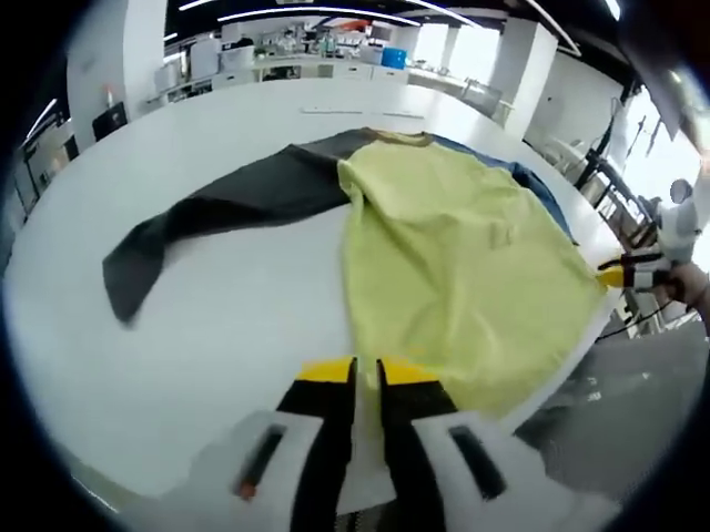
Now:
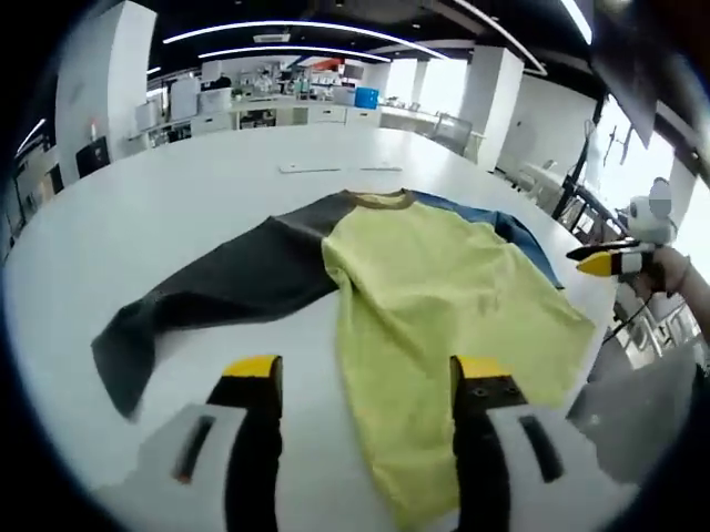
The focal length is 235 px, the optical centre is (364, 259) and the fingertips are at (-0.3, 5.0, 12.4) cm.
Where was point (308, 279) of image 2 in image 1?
[323, 193]
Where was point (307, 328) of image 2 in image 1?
[318, 230]
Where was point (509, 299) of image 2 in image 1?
[522, 237]
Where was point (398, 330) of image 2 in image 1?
[405, 239]
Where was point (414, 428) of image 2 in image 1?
[412, 341]
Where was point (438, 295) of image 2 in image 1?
[449, 214]
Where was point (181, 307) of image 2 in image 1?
[196, 214]
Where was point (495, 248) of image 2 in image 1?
[510, 188]
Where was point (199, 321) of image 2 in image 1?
[212, 228]
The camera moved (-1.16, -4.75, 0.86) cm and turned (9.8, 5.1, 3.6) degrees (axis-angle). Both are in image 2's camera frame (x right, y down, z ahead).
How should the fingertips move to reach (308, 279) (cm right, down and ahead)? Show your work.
Same point in image 1: (323, 193)
Lens distortion: too large to triangulate
Estimated depth ≈ 23.6 cm
Right of the camera ≈ -5.8 cm
Down from the camera ≈ 2.1 cm
Offset = (right, down, depth) - fingertips = (-5.8, 2.1, 23.6) - (-0.3, 5.0, 12.4) = (-5.5, -2.9, 11.2) cm
Would closing now pinch that exact spot? no
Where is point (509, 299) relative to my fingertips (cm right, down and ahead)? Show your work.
Same point in image 1: (522, 237)
Lens distortion: too large to triangulate
Estimated depth ≈ 25.7 cm
Right of the camera ≈ 18.7 cm
Down from the camera ≈ 5.2 cm
Offset = (right, down, depth) - fingertips = (18.7, 5.2, 25.7) - (-0.3, 5.0, 12.4) = (19.0, 0.2, 13.3) cm
Would closing now pinch that exact spot? no
